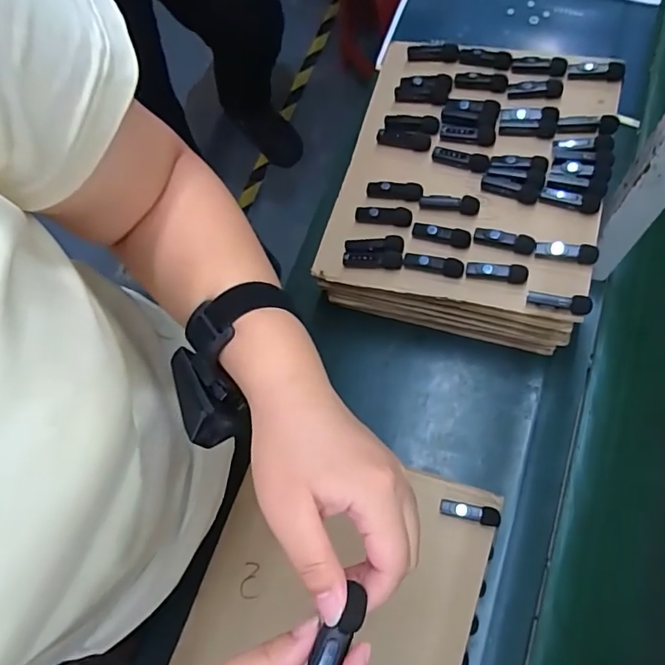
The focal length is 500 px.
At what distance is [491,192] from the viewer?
0.55 metres

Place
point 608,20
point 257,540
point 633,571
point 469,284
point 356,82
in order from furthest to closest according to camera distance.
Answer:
1. point 356,82
2. point 608,20
3. point 633,571
4. point 257,540
5. point 469,284

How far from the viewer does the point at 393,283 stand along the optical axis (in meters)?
0.55

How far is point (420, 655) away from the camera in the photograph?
492 mm

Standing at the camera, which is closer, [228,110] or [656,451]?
[656,451]

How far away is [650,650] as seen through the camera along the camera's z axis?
57.8 cm

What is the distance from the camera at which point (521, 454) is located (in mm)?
572

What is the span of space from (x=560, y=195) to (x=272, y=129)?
1326 millimetres

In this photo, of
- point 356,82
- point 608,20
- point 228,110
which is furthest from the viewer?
point 228,110

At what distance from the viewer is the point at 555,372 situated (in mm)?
577

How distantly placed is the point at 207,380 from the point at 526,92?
49.9 cm

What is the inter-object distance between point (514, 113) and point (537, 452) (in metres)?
0.40

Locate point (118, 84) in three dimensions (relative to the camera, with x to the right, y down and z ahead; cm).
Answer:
(-9.6, -11.6, 26.3)

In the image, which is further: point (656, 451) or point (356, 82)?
point (356, 82)

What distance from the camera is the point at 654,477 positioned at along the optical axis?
2.169 feet

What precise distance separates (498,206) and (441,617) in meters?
0.44

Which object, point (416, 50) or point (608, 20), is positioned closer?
point (416, 50)

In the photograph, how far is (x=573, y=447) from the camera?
0.56 meters

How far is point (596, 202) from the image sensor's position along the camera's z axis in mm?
501

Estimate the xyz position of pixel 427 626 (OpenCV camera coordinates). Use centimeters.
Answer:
(10.1, 30.3, 49.9)

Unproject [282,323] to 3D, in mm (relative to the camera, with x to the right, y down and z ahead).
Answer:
(-26, -5, 314)

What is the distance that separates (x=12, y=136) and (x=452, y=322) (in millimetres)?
463

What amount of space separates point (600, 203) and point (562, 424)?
256 millimetres
